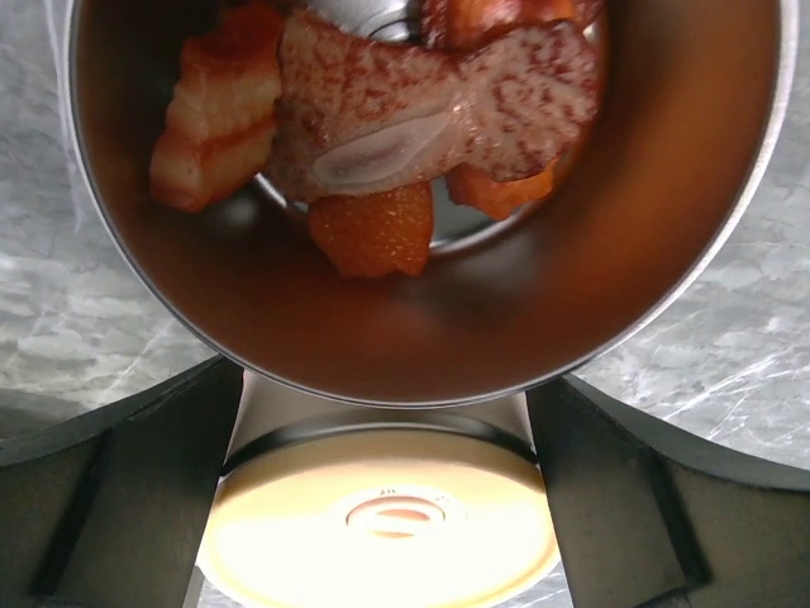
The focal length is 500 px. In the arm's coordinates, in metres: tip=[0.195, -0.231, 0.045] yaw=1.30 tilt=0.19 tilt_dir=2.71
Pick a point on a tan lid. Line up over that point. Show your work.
Tan lid: at (372, 518)
Where the gripper would land: (383, 366)
Offset right in the image: about -0.004 m
Offset up in the image: about -0.028 m
Image right, in the arm's axes = (cos(yaw), sin(yaw)) = (cos(1.30), sin(1.30)) = (0.267, 0.964)
Image up, in the arm's axes = (-sin(yaw), cos(yaw)) = (-0.964, 0.267)
Move = offset right * image right + offset up * image up = -0.004 * (0.267, 0.964) + (-0.028) * (-0.964, 0.267) = (0.026, -0.011) m
Goal = tip + move = (0.195, -0.231) + (0.026, -0.011) = (0.221, -0.242) m
Length of the move = sqrt(0.026^2 + (-0.011)^2) = 0.028 m
Lined up before moving (within 0.02 m)? 0.028 >= 0.02, so no
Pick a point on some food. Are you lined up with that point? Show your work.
Food: at (372, 234)
Where the gripper would land: (383, 366)
Offset right in the image: about -0.002 m
Offset up in the image: about 0.038 m
Image right, in the arm's axes = (cos(yaw), sin(yaw)) = (cos(1.30), sin(1.30)) = (0.267, 0.964)
Image up, in the arm's axes = (-sin(yaw), cos(yaw)) = (-0.964, 0.267)
Move = offset right * image right + offset up * image up = -0.002 * (0.267, 0.964) + 0.038 * (-0.964, 0.267) = (-0.037, 0.008) m
Goal = tip + move = (0.195, -0.231) + (-0.037, 0.008) = (0.158, -0.223) m
Length of the move = sqrt((-0.037)^2 + 0.008^2) = 0.038 m
Lined up (within 0.02 m)? 0.038 >= 0.02, so no
